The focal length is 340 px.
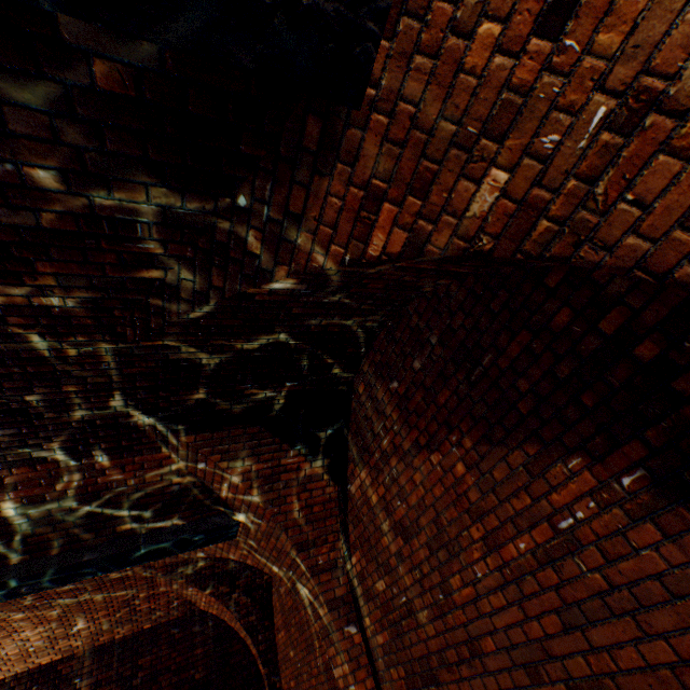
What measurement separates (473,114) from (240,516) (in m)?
4.50

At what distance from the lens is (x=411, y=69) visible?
53.5 inches

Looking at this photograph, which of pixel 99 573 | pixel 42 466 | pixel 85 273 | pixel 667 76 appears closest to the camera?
pixel 667 76

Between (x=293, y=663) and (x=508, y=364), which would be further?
(x=293, y=663)

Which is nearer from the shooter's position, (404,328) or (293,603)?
(404,328)

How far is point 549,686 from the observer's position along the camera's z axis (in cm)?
191

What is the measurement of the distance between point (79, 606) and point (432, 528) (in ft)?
21.2

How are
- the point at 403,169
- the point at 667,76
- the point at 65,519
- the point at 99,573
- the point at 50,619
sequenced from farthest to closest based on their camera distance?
1. the point at 50,619
2. the point at 99,573
3. the point at 65,519
4. the point at 403,169
5. the point at 667,76

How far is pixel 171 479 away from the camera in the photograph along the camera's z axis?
3.64 meters

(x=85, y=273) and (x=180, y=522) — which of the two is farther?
(x=180, y=522)

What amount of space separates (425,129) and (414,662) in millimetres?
3963

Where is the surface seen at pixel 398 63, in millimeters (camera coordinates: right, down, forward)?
(211, -1112, 1361)

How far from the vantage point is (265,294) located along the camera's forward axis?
2293 millimetres

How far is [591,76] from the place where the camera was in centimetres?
114

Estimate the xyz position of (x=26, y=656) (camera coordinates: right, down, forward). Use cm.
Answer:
(-541, 528, 586)

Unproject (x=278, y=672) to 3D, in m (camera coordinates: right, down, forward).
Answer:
(-1.30, 6.44, 6.79)

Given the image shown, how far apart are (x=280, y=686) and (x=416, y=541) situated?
6475 millimetres

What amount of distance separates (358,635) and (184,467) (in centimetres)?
266

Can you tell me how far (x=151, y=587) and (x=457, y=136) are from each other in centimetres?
807

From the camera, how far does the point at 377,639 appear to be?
351cm

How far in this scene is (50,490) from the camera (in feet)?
10.2

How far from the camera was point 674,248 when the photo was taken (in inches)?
44.7

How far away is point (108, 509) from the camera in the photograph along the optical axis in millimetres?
3512
